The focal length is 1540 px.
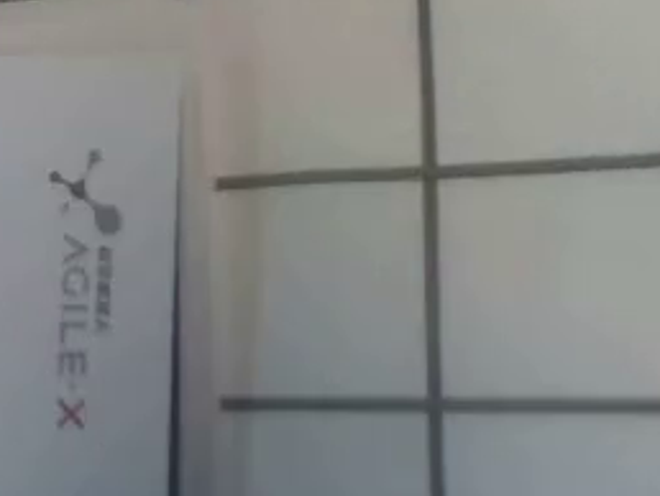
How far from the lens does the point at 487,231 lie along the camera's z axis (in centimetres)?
27.2

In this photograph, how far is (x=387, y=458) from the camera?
274 mm

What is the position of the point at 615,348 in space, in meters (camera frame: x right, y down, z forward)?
(0.048, 0.017, 0.262)

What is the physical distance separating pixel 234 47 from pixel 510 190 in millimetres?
61

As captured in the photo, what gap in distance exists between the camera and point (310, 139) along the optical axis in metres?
0.285

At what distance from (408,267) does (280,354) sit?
0.029 meters

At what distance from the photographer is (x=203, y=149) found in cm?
29.0

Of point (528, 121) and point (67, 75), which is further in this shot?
point (67, 75)

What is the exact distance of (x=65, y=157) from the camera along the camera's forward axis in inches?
11.59

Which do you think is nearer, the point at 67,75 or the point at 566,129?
the point at 566,129

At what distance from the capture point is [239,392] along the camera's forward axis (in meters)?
0.284

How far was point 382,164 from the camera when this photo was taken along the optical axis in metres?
0.279

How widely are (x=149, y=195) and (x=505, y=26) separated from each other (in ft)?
0.239

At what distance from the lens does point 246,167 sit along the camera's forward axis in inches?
11.36

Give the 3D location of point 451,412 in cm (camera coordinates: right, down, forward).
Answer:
(2.1, 2.9, 27.1)

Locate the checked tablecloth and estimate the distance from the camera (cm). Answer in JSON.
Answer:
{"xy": [556, 267], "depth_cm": 26.7}
